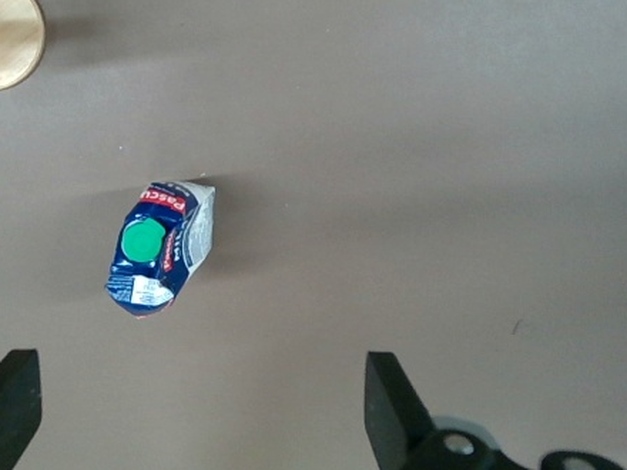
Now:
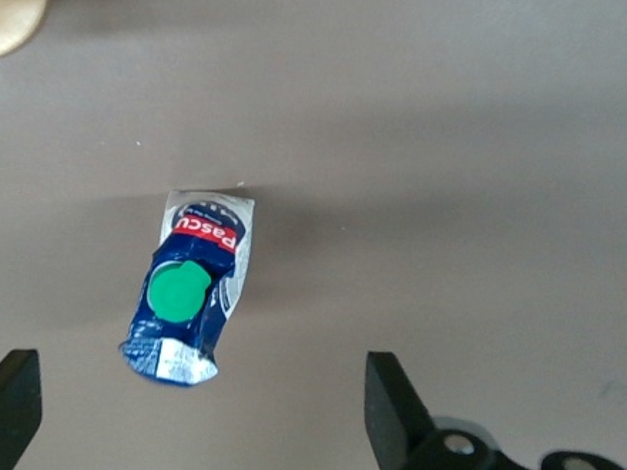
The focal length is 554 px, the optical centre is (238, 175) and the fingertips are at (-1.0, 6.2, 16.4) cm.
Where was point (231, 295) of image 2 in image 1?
[194, 256]
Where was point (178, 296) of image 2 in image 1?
[142, 244]
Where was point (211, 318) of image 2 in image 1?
[175, 268]
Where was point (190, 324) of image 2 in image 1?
[153, 263]
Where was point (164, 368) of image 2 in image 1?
[136, 296]
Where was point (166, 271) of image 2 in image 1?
[133, 227]
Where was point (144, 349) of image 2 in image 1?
[122, 284]
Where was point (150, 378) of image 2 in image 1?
[127, 304]
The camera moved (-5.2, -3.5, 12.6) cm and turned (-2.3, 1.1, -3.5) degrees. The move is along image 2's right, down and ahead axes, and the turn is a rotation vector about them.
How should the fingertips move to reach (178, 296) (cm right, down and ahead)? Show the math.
Same point in image 1: (142, 244)
Lens distortion: small
Without the rotation = (142, 244) rotated by (2.3, -1.1, 3.5) degrees = (128, 215)
Parallax in y = 215 - 296 = -81 px
Pixels from centre = 215 - 175 = 40 px
Depth = (focal length * move down - pixels from centre * move ahead) / parallax = (554 * (-3.5) - 40 * 12.6) / (-81) = (-1939 - 504) / (-81) = -2443 / (-81) = 30.2 cm
Right of the camera = (x - centre x) * depth / focal length = (178 - 238) * 30.2 / 554 = -3.3 cm
Down from the camera = (y - centre y) * depth / focal length = (296 - 175) * 30.2 / 554 = 6.6 cm
From the fingertips = (right, down, depth) - fingertips = (-3.3, 6.6, 30.2) - (-1.0, 6.2, 16.4) = (-2.3, 0.4, 13.8) cm
Would closing now pinch that exact spot? no
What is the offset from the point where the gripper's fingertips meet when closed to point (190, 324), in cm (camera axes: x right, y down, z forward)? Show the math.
Same point in image 1: (153, 263)
Lens distortion: small
Without the rotation = (153, 263) rotated by (2.3, -1.1, 3.5) degrees = (138, 235)
Parallax in y = 235 - 324 = -89 px
Pixels from centre = 235 - 175 = 60 px
Depth = (focal length * move down - pixels from centre * move ahead) / parallax = (554 * (-3.5) - 60 * 12.6) / (-89) = (-1939 - 756) / (-89) = -2695 / (-89) = 30.3 cm
Right of the camera = (x - centre x) * depth / focal length = (190 - 238) * 30.3 / 554 = -2.6 cm
Down from the camera = (y - centre y) * depth / focal length = (324 - 175) * 30.3 / 554 = 8.1 cm
From the fingertips = (right, down, depth) - fingertips = (-2.6, 8.1, 30.3) - (-1.0, 6.2, 16.4) = (-1.6, 1.9, 13.9) cm
Would closing now pinch that exact spot? no
